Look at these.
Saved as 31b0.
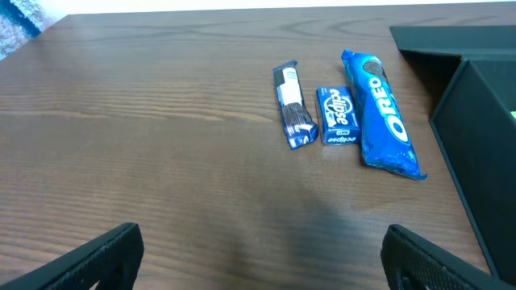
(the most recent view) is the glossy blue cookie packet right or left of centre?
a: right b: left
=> a: right
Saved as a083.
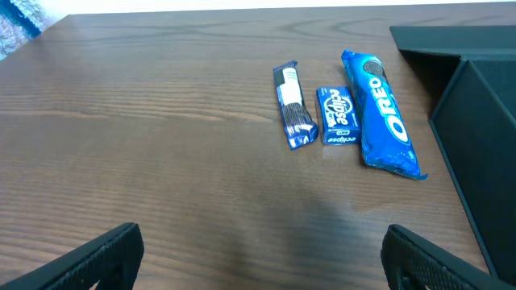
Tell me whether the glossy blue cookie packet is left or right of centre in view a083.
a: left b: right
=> b: right
